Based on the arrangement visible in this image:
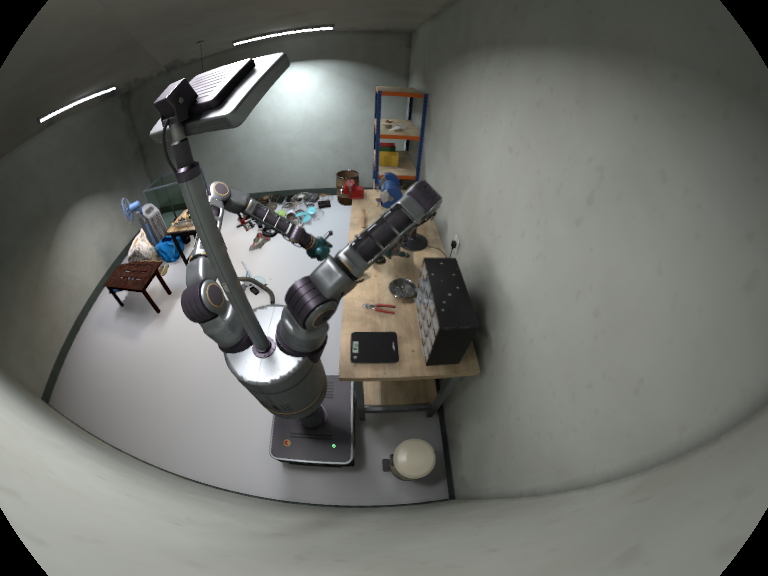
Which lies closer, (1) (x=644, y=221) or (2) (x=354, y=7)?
(1) (x=644, y=221)

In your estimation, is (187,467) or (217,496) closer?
(217,496)

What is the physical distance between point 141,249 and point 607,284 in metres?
4.16

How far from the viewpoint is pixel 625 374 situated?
1.234ft

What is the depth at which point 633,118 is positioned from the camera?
29.0 cm

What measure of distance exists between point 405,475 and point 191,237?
13.548 ft

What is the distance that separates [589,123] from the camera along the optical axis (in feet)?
1.39

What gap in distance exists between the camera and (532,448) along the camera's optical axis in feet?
2.21

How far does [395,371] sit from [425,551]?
2.876ft

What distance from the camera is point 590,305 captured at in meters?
0.51

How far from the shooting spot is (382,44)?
2450 millimetres

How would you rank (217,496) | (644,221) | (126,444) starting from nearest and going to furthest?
(644,221), (217,496), (126,444)

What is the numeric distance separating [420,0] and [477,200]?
159.4cm

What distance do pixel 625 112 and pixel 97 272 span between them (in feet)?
17.21

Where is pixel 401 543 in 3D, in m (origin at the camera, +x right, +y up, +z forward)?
(0.032, -0.472, 0.331)

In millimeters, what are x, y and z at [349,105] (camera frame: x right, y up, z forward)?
(-480, 2538, 3087)

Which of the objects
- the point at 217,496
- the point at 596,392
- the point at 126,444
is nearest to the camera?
the point at 596,392

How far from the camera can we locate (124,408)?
1.49 meters

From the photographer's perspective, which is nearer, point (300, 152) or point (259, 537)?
point (259, 537)

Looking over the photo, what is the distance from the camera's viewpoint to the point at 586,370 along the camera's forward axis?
19.84 inches

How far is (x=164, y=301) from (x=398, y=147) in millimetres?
3812

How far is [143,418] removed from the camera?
1490mm

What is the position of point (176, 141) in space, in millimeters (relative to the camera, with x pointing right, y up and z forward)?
(-387, 274, 337)
